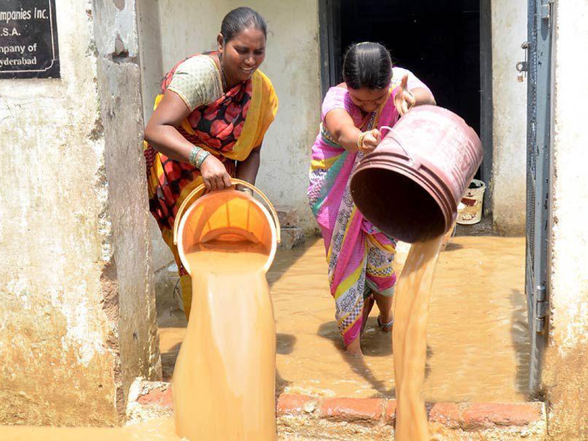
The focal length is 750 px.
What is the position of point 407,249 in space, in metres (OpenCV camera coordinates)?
(0.83, 0.21, 5.48)

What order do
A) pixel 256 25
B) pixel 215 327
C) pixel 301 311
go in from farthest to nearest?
pixel 301 311 > pixel 256 25 > pixel 215 327

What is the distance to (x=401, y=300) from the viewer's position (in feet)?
8.37

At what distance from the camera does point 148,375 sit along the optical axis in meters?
3.15

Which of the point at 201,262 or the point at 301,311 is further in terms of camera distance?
the point at 301,311

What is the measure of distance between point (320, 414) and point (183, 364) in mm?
549

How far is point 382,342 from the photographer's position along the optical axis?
12.9ft

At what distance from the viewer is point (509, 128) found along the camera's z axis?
6.19 metres

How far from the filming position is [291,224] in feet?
21.3

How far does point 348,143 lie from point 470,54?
7.02 m

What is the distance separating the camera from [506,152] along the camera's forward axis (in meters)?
6.23

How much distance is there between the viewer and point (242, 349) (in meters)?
2.62

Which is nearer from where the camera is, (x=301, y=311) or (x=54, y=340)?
(x=54, y=340)

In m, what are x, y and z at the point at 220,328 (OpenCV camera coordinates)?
(-0.26, 0.38, 2.63)

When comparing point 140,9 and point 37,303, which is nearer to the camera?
point 37,303

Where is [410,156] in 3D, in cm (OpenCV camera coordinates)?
(36, -20, 233)

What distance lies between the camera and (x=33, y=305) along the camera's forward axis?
291cm

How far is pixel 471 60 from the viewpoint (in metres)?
9.56

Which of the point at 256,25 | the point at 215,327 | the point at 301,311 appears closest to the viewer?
the point at 215,327

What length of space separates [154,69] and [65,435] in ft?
8.74

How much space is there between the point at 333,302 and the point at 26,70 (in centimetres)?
251

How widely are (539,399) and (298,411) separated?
0.90m

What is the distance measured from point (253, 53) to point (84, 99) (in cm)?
76
